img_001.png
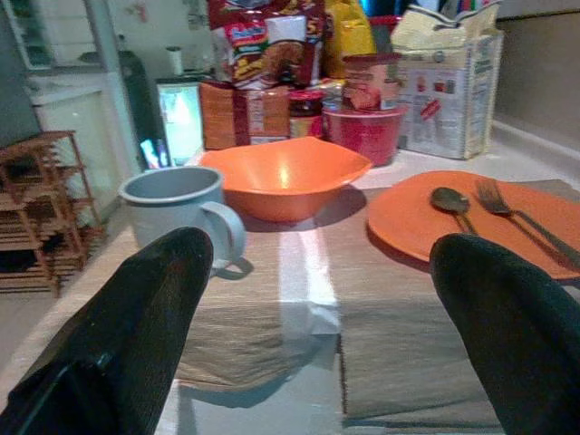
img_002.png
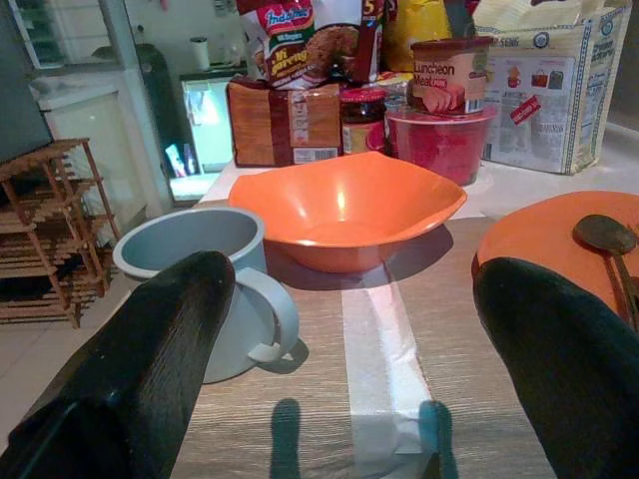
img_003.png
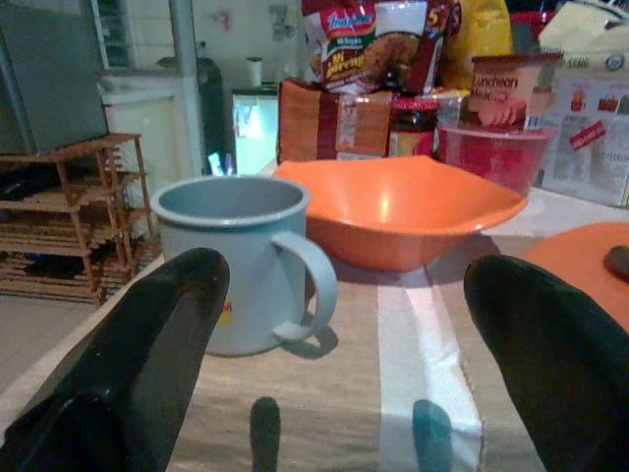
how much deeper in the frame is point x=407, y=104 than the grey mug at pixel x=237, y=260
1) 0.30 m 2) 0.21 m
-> 1) 0.30 m
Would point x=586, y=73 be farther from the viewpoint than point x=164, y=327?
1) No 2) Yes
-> 2) Yes
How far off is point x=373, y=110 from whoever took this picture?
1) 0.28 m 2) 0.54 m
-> 2) 0.54 m
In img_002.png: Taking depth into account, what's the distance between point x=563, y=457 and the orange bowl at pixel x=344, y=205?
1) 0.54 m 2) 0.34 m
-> 2) 0.34 m
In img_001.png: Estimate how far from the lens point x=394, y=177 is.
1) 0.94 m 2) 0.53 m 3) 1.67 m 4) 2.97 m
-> 2) 0.53 m
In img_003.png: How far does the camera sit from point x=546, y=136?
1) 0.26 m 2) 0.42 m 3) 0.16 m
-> 2) 0.42 m
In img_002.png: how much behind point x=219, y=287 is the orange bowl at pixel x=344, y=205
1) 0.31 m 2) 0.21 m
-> 1) 0.31 m
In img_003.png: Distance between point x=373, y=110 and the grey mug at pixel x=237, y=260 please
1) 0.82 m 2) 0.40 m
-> 2) 0.40 m
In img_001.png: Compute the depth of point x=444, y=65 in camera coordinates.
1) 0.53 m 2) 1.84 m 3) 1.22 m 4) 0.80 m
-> 1) 0.53 m
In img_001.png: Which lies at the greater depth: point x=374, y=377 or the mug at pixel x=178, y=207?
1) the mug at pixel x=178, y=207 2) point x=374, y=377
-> 2) point x=374, y=377
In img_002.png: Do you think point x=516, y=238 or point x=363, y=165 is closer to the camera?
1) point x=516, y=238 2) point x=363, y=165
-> 1) point x=516, y=238
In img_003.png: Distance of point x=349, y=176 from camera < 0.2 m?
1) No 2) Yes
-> 1) No
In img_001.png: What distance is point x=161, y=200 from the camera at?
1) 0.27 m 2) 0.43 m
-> 1) 0.27 m
